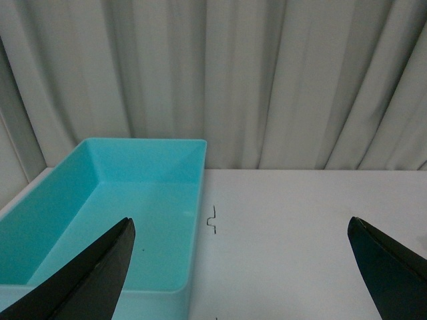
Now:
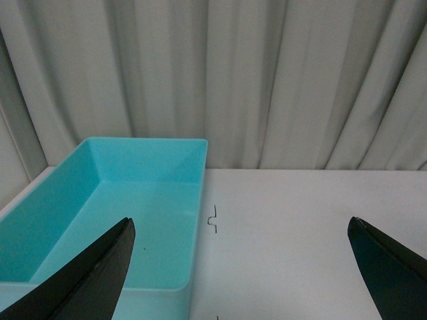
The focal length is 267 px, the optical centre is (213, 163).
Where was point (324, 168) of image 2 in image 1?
[324, 168]
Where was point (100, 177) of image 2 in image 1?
[99, 178]
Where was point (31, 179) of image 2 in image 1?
[29, 180]
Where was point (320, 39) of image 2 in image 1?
[319, 38]
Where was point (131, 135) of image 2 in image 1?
[130, 136]
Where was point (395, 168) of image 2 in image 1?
[394, 168]
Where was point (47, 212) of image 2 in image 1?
[45, 213]
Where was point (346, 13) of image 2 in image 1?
[345, 12]
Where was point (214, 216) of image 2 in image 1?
[213, 217]
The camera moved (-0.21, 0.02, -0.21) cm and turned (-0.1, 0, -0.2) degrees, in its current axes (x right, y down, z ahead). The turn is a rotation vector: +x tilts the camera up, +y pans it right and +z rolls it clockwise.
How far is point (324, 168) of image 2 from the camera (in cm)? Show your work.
In image 1: (324, 168)
Lens distortion: small
Corrected for the turn = (324, 168) rotated by (0.1, 0, 0.2) degrees = (324, 168)
Disparity in x = 324 − 324 = 0 px, too small to triangulate
Depth ≈ 61.9 cm
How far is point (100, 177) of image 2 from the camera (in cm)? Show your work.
In image 1: (99, 178)
Lens distortion: small
Corrected for the turn = (99, 178) rotated by (0.1, 0, 0.2) degrees = (99, 177)
Disparity in x = 99 − 100 = -1 px, too small to triangulate
Depth ≈ 56.0 cm
